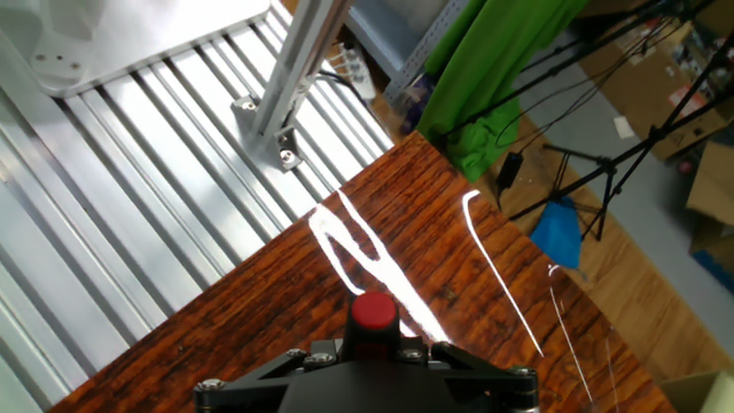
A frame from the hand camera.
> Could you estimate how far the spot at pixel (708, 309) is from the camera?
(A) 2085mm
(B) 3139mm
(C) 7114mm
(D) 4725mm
(A)
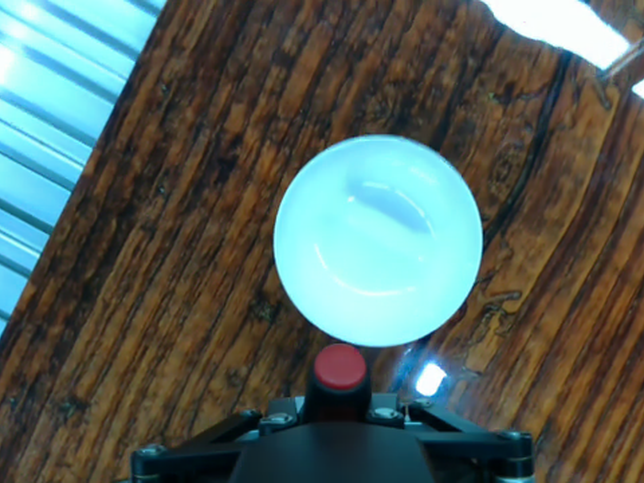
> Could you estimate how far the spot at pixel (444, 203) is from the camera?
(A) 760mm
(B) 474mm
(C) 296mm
(B)
